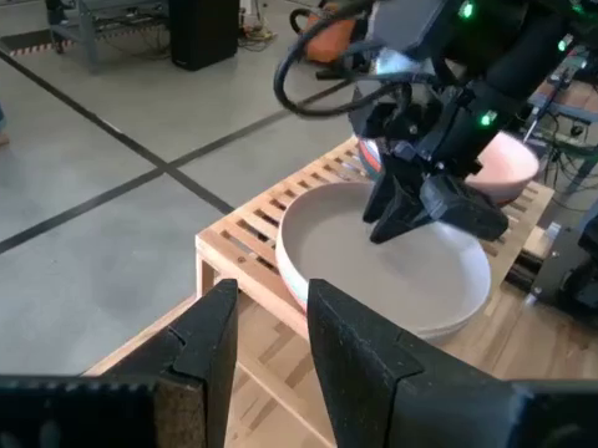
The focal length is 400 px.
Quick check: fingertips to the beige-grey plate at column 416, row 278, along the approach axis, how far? 23.4 cm
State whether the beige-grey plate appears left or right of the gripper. right
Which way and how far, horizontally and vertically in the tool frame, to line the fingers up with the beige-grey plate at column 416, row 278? right by 15.0 cm, down by 11.4 cm
